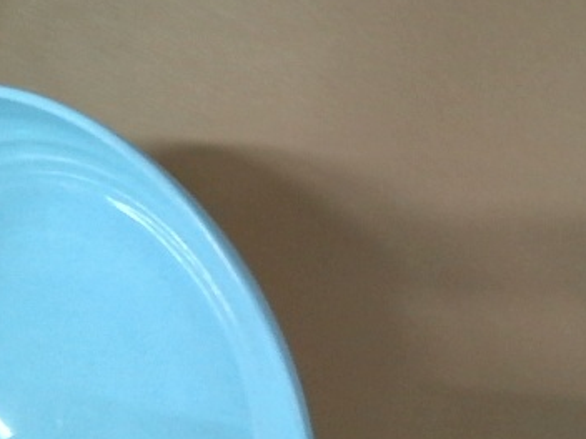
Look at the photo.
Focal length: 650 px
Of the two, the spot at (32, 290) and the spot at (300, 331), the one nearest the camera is the spot at (32, 290).
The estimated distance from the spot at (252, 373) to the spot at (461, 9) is 5.9 in.
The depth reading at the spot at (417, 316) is 9.7 in.
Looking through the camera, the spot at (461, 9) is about 9.1 in away.
